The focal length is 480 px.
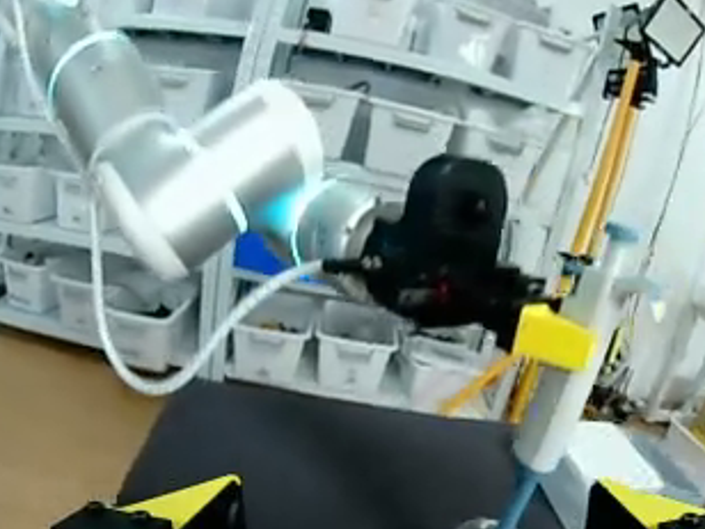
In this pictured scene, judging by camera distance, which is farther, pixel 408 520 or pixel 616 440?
pixel 616 440

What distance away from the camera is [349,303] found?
6.829 feet

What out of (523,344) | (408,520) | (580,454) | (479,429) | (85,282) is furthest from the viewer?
(85,282)

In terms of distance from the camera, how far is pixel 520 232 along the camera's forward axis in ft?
6.88

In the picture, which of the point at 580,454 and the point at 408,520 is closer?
the point at 408,520

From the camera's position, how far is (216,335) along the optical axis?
1.180ft

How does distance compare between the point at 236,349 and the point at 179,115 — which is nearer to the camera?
the point at 179,115

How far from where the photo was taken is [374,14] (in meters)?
1.47

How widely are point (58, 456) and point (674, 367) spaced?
289.7 cm

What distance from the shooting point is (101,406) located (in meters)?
1.56

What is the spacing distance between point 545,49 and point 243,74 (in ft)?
3.43

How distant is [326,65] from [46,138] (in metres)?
1.44

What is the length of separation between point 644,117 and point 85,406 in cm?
280.8

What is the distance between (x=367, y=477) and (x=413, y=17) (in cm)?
163.7

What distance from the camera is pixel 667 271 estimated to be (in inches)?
89.91

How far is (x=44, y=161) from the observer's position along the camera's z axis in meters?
2.04

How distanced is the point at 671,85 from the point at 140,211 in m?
2.62

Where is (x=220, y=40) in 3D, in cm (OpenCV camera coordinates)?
(-55.2, -90.9, 176.1)

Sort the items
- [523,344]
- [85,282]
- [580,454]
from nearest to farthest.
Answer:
[523,344], [580,454], [85,282]

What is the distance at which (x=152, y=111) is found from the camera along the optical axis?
14.69 inches

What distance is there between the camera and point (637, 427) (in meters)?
2.18

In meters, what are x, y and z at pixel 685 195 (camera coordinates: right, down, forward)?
(1.790, -0.428, 2.168)

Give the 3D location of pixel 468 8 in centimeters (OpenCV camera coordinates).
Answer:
(36.7, -90.2, 147.8)
